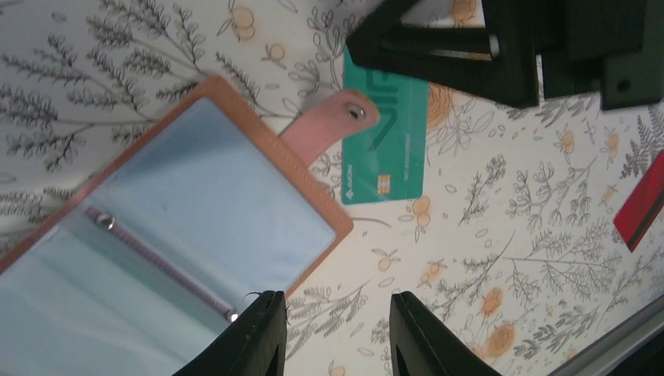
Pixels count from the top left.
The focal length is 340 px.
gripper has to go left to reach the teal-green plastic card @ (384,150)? No.
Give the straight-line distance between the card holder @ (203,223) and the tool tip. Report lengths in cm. approx 9.2 centimeters
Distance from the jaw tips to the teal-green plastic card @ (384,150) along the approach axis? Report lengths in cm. Still 11.1 centimeters.
